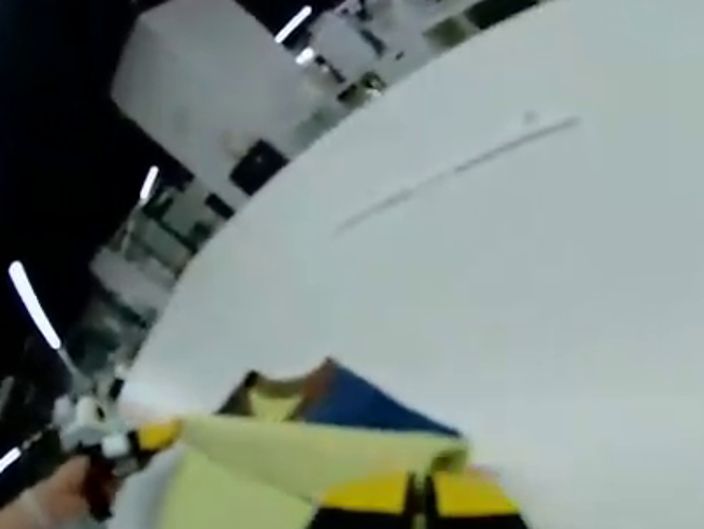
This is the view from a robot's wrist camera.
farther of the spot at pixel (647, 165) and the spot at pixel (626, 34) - the spot at pixel (626, 34)
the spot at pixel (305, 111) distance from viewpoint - 2653 millimeters
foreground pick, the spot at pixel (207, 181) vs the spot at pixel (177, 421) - the spot at pixel (177, 421)
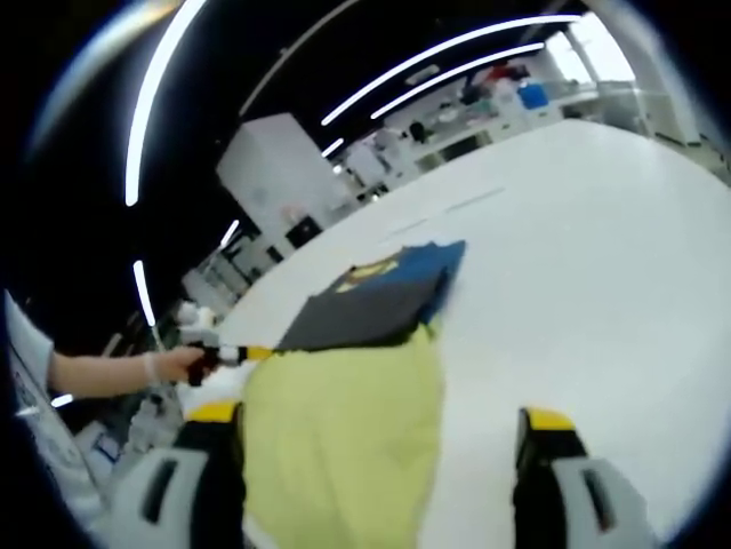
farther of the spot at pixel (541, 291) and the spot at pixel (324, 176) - the spot at pixel (324, 176)
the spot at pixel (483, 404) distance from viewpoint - 135 millimeters
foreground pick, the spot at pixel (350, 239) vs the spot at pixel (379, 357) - the spot at pixel (379, 357)
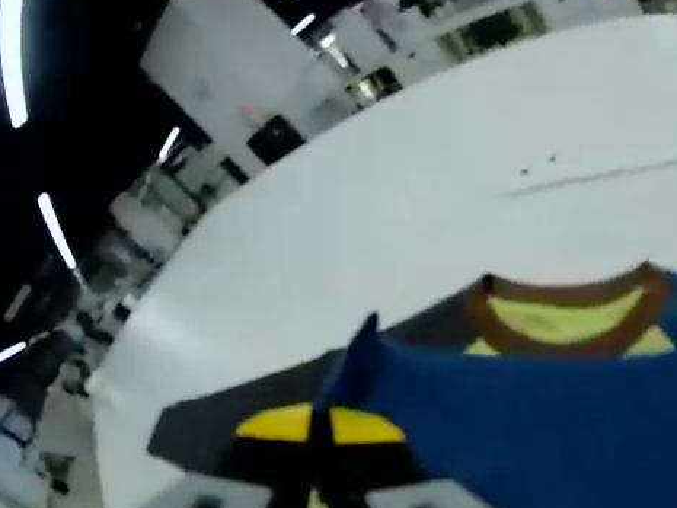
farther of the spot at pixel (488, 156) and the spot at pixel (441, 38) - the spot at pixel (441, 38)
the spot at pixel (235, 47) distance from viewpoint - 2156 millimeters
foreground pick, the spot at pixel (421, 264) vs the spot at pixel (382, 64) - the spot at pixel (421, 264)
